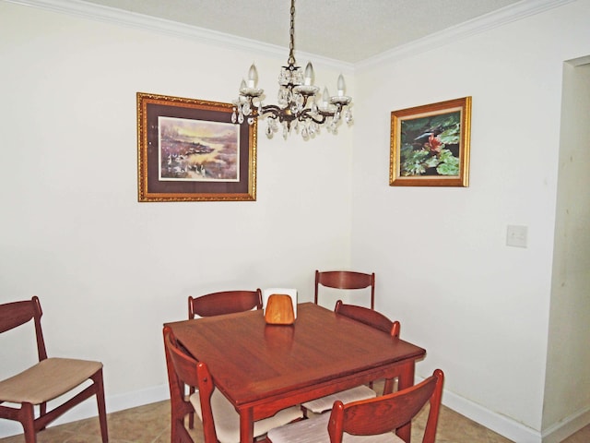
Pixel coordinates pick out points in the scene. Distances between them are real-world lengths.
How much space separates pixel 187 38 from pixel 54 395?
2.23 metres

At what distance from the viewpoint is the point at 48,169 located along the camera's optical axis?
2.41 metres

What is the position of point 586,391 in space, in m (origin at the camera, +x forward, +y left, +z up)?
(2.61, -1.82, -1.06)

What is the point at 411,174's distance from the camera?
120 inches

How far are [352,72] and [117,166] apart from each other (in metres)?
2.04

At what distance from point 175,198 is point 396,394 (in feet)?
6.54

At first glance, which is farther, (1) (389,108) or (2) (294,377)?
(1) (389,108)

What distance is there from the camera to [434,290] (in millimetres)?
2902

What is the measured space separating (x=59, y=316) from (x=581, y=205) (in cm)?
312

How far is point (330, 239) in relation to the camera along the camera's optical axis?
3.53 meters

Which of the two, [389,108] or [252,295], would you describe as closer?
[252,295]

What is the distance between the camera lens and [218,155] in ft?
9.66

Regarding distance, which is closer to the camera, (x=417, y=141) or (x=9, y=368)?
(x=9, y=368)

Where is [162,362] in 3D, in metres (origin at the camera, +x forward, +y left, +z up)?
(2.85, 0.90, -0.96)

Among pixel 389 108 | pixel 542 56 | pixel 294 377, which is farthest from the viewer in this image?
pixel 389 108

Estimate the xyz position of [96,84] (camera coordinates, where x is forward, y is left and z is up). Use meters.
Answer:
(2.52, 1.20, 0.83)

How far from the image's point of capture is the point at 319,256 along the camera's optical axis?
3.47m

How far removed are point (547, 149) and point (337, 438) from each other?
1.91 m

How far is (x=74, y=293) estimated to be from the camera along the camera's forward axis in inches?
99.7

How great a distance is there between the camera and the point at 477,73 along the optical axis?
259cm

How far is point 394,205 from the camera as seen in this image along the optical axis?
320cm

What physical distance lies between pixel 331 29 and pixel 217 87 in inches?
34.0

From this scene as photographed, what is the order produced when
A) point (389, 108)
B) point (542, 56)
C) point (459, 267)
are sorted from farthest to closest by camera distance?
1. point (389, 108)
2. point (459, 267)
3. point (542, 56)
